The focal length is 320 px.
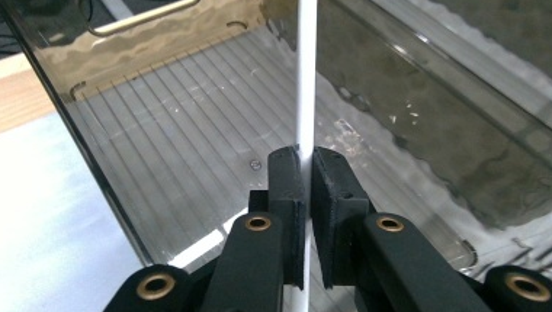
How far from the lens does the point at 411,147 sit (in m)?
0.204

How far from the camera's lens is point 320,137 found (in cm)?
22.4

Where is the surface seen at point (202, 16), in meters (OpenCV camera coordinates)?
(-0.059, -0.113, 0.253)

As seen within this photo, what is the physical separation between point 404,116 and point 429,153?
0.028m

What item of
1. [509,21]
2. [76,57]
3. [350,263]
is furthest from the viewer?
[509,21]

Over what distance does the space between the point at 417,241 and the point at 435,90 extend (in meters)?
0.127

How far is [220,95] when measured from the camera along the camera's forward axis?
237mm

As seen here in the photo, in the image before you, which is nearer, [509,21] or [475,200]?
[475,200]

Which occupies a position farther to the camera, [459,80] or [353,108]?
[353,108]

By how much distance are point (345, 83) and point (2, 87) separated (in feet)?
0.803

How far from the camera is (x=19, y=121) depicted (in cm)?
21.3

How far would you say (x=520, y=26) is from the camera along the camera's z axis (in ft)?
0.910

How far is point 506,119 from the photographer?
151mm

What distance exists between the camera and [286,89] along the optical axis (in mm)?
244

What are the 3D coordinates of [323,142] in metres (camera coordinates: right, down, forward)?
(0.033, -0.009, 0.222)

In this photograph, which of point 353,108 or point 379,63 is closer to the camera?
point 379,63

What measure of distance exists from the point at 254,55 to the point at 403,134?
5.24 inches

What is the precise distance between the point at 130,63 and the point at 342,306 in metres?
0.223

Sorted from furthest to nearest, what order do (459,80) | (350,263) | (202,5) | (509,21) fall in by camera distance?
(509,21) > (202,5) > (459,80) > (350,263)

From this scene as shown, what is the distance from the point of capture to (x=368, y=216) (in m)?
0.074

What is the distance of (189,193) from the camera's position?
7.76 inches

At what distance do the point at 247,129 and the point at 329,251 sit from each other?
152mm

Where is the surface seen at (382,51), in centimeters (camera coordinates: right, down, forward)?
(6.1, -6.0, 18.0)
